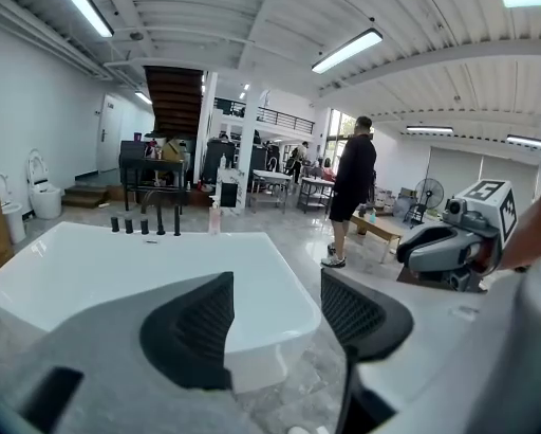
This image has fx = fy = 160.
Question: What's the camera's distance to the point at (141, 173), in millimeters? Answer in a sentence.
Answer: Seen from the camera, the point at (141, 173) lies at a depth of 2421 millimeters.

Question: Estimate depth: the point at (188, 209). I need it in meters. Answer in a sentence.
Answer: The depth of the point at (188, 209) is 2.73 meters.

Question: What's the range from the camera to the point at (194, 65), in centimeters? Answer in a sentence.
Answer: The depth of the point at (194, 65) is 195 centimeters.

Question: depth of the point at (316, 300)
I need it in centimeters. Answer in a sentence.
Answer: The point at (316, 300) lies at roughly 132 centimeters from the camera.

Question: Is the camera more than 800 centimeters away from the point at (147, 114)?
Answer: no

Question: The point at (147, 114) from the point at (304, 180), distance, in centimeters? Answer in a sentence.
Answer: The distance from the point at (147, 114) to the point at (304, 180) is 634 centimeters.

